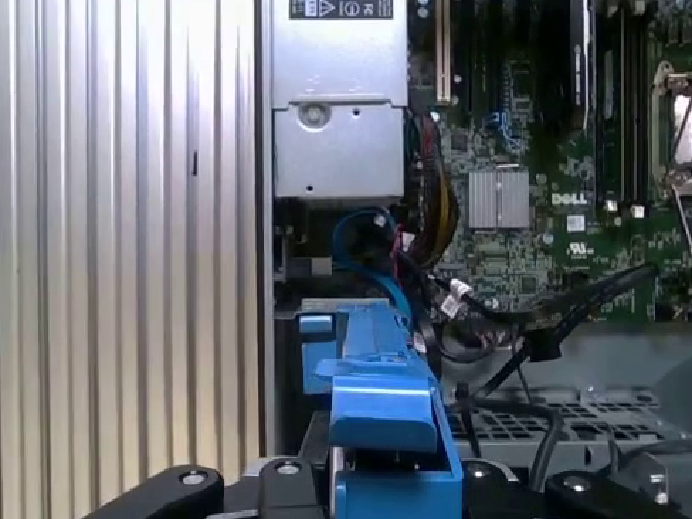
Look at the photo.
the surface at (12, 165) depth value: 43.0 cm
the surface at (91, 185) z-depth: 43.5 cm
depth of the surface at (278, 81): 26.7 cm
range to the surface at (665, 121): 41.7 cm
further back: the surface at (307, 102) or the surface at (221, 90): the surface at (221, 90)
measured depth of the surface at (662, 6): 41.2 cm
true distance the surface at (665, 121) to the surface at (662, 6): 8.3 cm
